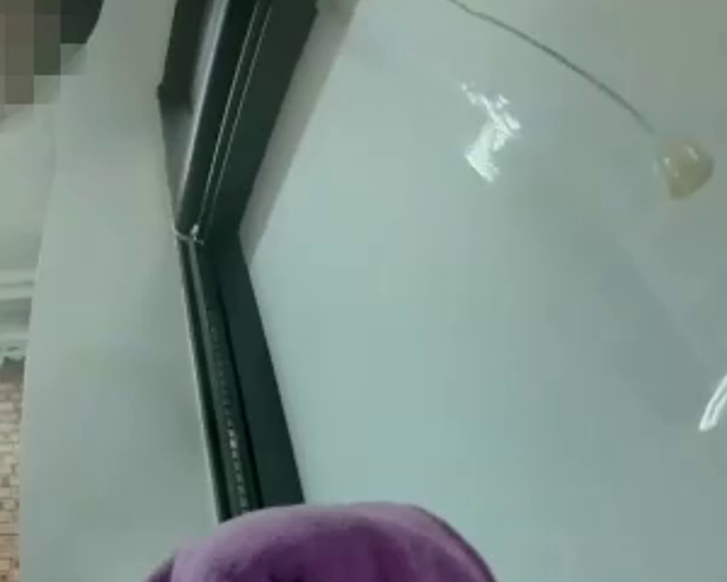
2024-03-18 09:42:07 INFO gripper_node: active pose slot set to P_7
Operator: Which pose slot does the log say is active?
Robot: P_7
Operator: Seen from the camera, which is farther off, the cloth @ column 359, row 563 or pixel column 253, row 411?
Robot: Pixel column 253, row 411
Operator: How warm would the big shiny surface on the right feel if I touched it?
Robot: I can't tell its temperature from a photo.
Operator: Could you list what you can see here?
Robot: I can see a soft purple fabric item, a dark frame with a groove, a pale glossy surface, a thin cord with a rounded cream-colored piece at its end, and some brickwork at the left edge.
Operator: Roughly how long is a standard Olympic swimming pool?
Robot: 50 meters
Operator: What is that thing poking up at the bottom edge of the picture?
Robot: It is something rounded and soft-looking that appears to be made of purple fabric.
